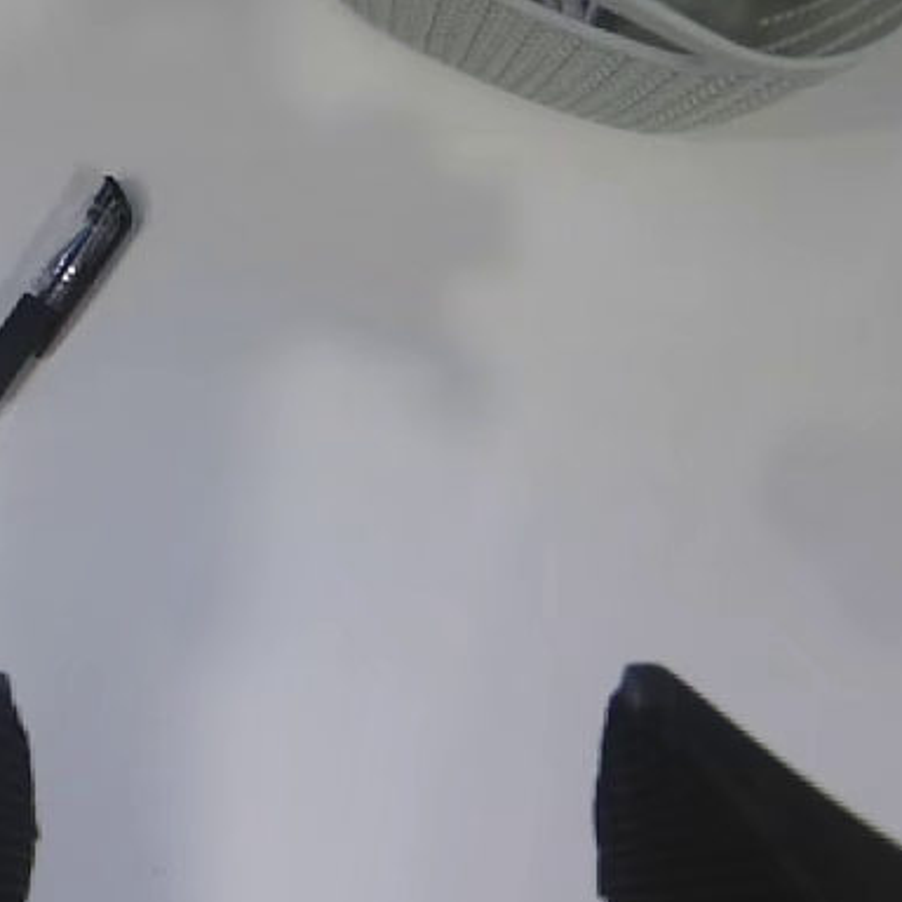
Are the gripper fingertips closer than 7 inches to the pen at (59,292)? No
